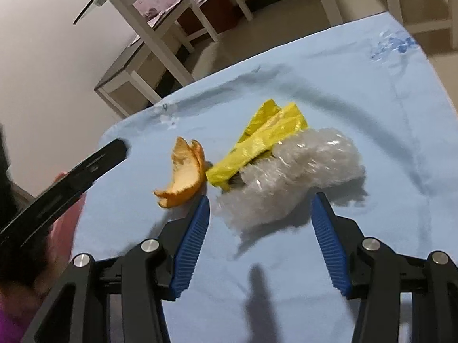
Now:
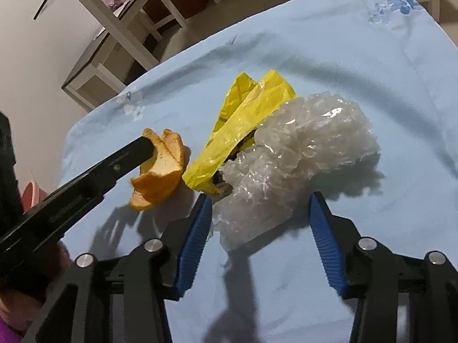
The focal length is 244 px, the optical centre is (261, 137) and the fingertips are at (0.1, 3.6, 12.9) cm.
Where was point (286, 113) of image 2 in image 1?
[299, 138]
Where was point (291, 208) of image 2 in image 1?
[288, 209]
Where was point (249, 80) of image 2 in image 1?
[275, 106]
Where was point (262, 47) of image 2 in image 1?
[280, 77]
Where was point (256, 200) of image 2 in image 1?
[264, 194]
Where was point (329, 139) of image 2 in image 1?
[326, 161]
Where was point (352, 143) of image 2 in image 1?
[343, 167]
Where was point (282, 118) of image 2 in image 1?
[296, 140]
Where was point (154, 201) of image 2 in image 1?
[180, 200]
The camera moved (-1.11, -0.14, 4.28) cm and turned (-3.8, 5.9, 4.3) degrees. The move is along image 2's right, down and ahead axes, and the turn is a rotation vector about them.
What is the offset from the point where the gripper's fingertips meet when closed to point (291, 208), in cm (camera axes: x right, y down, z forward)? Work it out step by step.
Same point in image 1: (288, 209)
Lens distortion: small
Corrected for the turn = (288, 209) rotated by (3.8, -5.9, -4.3) degrees = (267, 190)
Shift in x = 267 - 291 = -24 px
Pixels from centre = 267 - 261 = 6 px
Depth = (focal length * move right - pixels from centre * move ahead) / shift = (244 * (-1.11) - 6 * 4.28) / (-24) = (-270.84 - 25.68) / (-24) = -296.52 / (-24) = 12.4 cm
Right of the camera = (x - centre x) * depth / focal length = (291 - 261) * 12.4 / 244 = 1.5 cm
Down from the camera = (y - centre y) * depth / focal length = (208 - 137) * 12.4 / 244 = 3.6 cm
From the fingertips = (right, down, depth) - fingertips = (1.5, 3.6, 12.4) - (0.1, 3.6, 12.9) = (1.4, 0.0, -0.5) cm
Would closing now pinch that exact spot? yes
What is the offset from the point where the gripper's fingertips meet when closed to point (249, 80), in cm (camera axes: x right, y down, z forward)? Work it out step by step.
Same point in image 1: (275, 106)
Lens distortion: small
Corrected for the turn = (275, 106) rotated by (3.8, -5.9, -4.3) degrees = (247, 89)
Shift in y = 89 - 80 = 9 px, too small to triangulate
Depth by eye ~ 17.4 cm
Right of the camera = (x - centre x) * depth / focal length = (249 - 261) * 17.4 / 244 = -0.9 cm
Down from the camera = (y - centre y) * depth / focal length = (80 - 137) * 17.4 / 244 = -4.1 cm
From the fingertips = (right, down, depth) - fingertips = (-0.9, -4.1, 17.4) - (0.1, 3.6, 12.9) = (-1.0, -7.7, 4.5) cm
Would closing now pinch that exact spot? no
